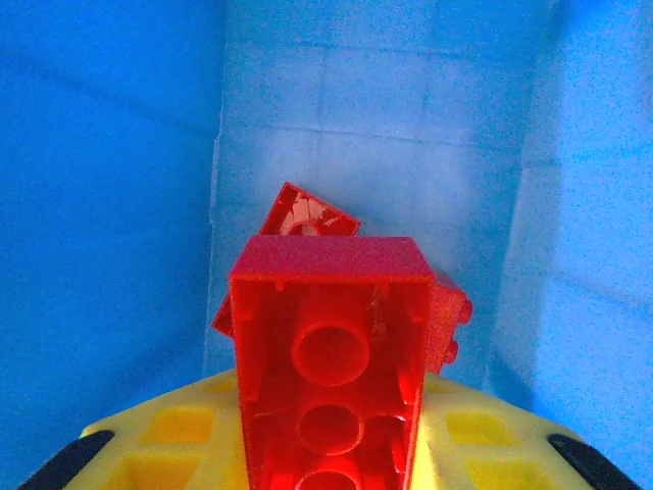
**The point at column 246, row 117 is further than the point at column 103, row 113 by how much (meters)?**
0.070

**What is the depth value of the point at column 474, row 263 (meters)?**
0.168

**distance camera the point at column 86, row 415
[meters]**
0.104

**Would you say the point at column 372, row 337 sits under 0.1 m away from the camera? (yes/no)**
Yes

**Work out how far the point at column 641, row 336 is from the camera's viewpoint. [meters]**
0.092

